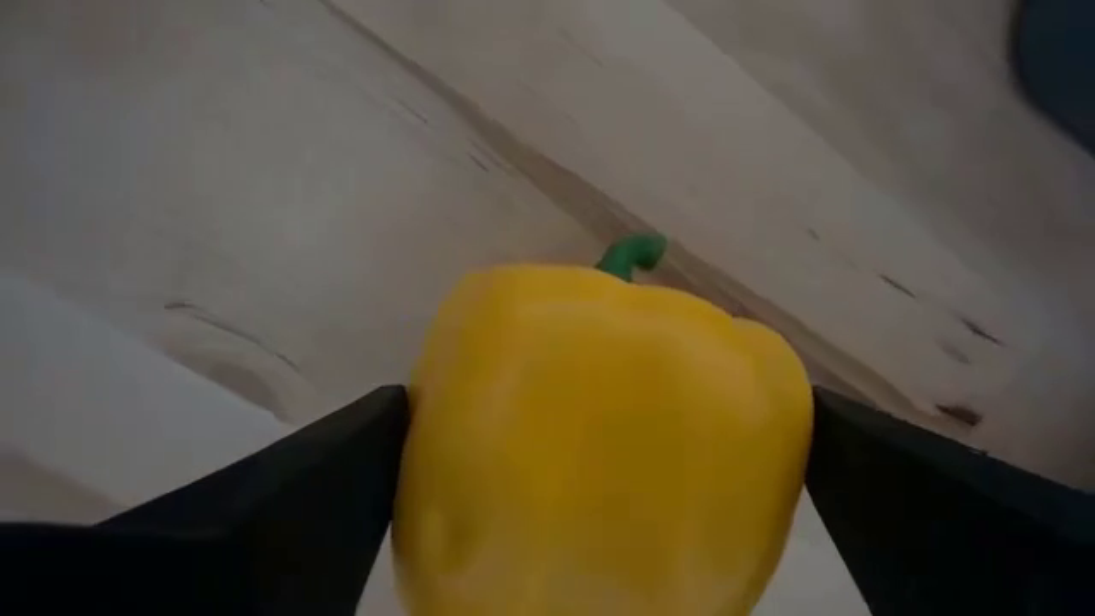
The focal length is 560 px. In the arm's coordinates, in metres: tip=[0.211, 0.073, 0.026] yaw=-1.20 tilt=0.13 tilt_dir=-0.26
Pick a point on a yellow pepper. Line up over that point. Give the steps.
Yellow pepper: at (597, 426)
Where the gripper would land: (606, 407)
Gap right in the picture ≈ -0.007 m
Gap up in the picture ≈ 0.008 m (as if seen from straight overhead; perspective puts the point's pixel below the landing spot)
Picture right, in the arm's axes = (cos(yaw), sin(yaw)) = (cos(-1.20), sin(-1.20)) = (0.362, -0.932)
Picture up, in the arm's axes = (-sin(yaw), cos(yaw)) = (0.932, 0.362)
Move = gap right * picture right + gap up * picture up = -0.007 * (0.362, -0.932) + 0.008 * (0.932, 0.362) = (0.005, 0.009) m
Goal = tip + move = (0.211, 0.073) + (0.005, 0.009) = (0.216, 0.082) m
Length of the move = sqrt(0.005^2 + 0.009^2) = 0.010 m
Lined up before moving (within 0.02 m)? 0.010 < 0.02, so yes
